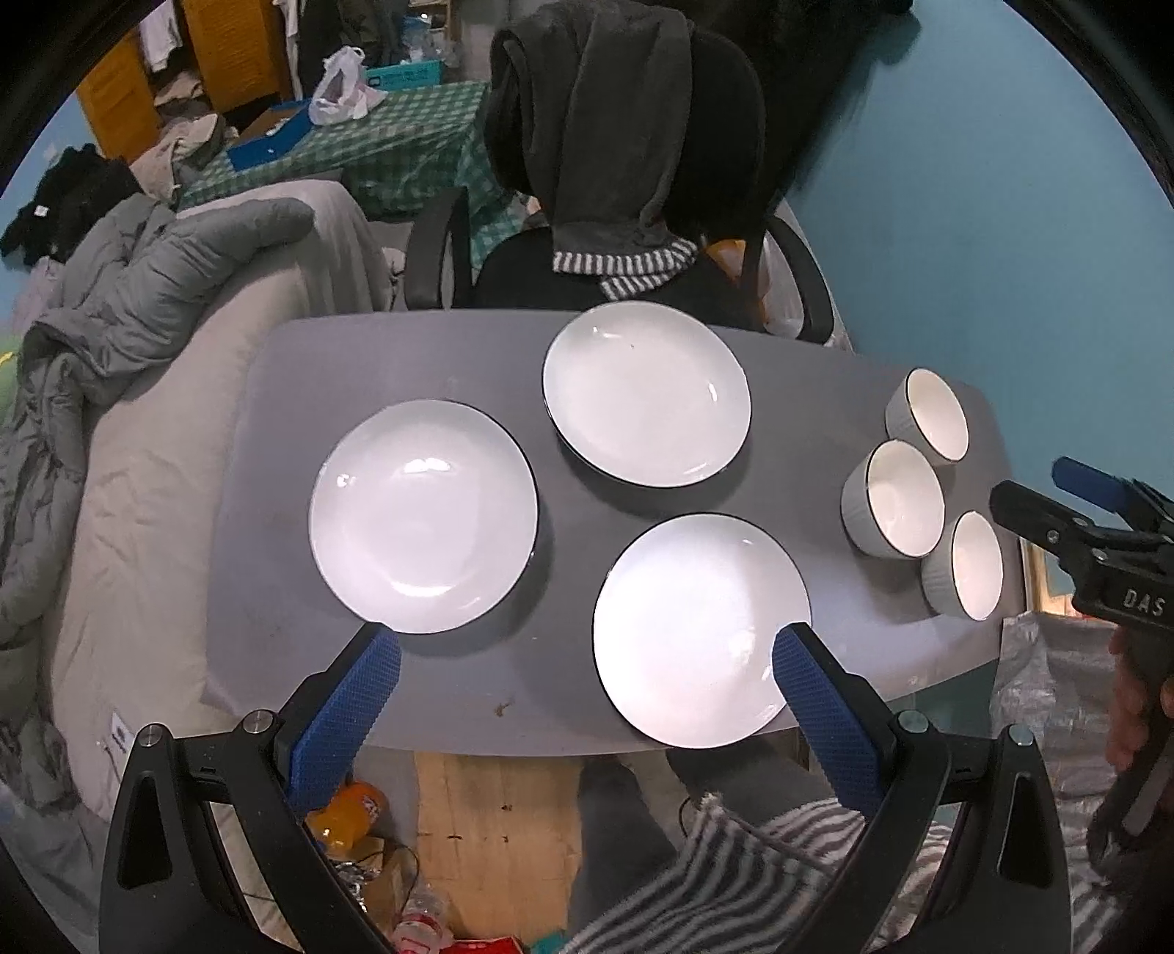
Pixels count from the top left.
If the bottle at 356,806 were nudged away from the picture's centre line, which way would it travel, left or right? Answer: left
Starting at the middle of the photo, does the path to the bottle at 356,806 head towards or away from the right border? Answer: away from
